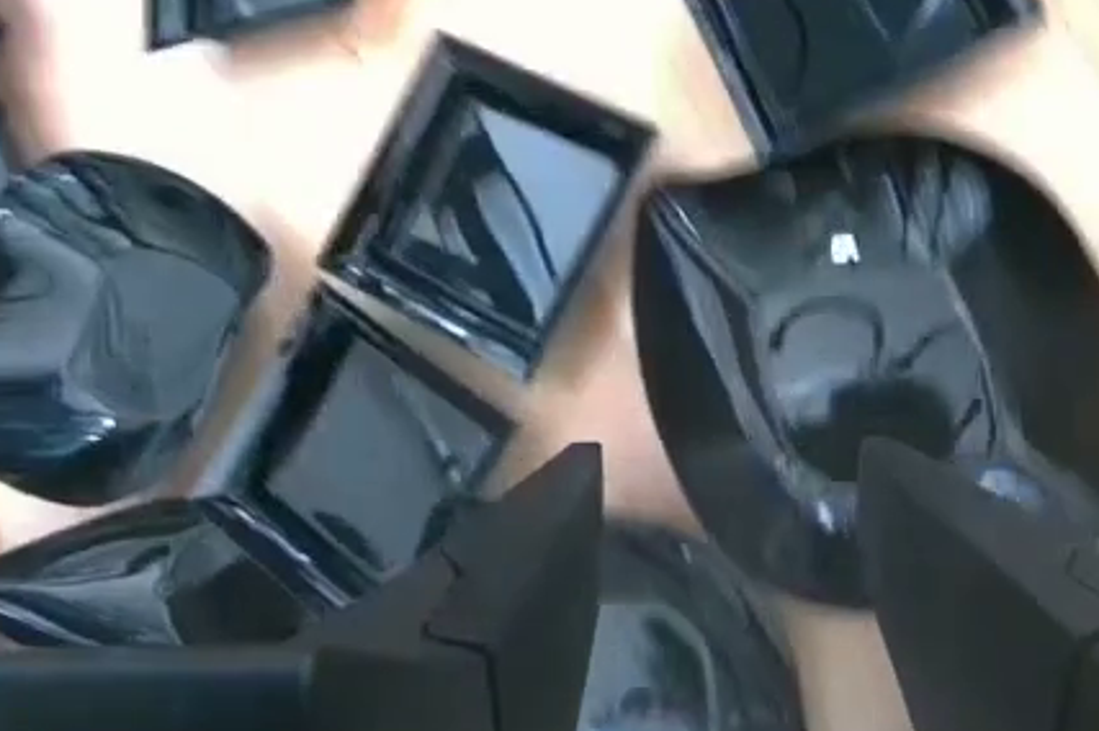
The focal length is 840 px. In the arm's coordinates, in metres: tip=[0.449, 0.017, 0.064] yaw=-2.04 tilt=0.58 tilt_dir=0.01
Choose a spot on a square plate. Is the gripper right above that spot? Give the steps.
Square plate: pixel (480, 212)
Spot straight below the gripper: (793, 469)
Gap right in the image ≈ -0.073 m
Gap up in the image ≈ 0.058 m
Image right, in the arm's axes = (cos(yaw), sin(yaw)) = (cos(-2.04), sin(-2.04)) = (-0.452, -0.892)
Image up, in the arm's axes = (-sin(yaw), cos(yaw)) = (0.892, -0.452)
Move = gap right * image right + gap up * image up = -0.073 * (-0.452, -0.892) + 0.058 * (0.892, -0.452) = (0.085, 0.039) m
Goal = tip + move = (0.449, 0.017) + (0.085, 0.039) = (0.534, 0.056) m
Distance to move = sqrt(0.085^2 + 0.039^2) = 0.094 m
Lined up (within 0.02 m)? 0.094 >= 0.02, so no
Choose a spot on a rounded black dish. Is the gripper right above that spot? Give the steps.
Rounded black dish: pixel (868, 292)
Spot straight below the gripper: (793, 469)
Gap right in the image ≈ 0.015 m
Gap up in the image ≈ 0.033 m
Image right, in the arm's axes = (cos(yaw), sin(yaw)) = (cos(-2.04), sin(-2.04)) = (-0.452, -0.892)
Image up, in the arm's axes = (-sin(yaw), cos(yaw)) = (0.892, -0.452)
Move = gap right * image right + gap up * image up = 0.015 * (-0.452, -0.892) + 0.033 * (0.892, -0.452) = (0.023, -0.028) m
Goal = tip + move = (0.449, 0.017) + (0.023, -0.028) = (0.472, -0.011) m
Distance to move = sqrt(0.023^2 + (-0.028)^2) = 0.036 m
Lined up (within 0.02 m)? 0.036 >= 0.02, so no
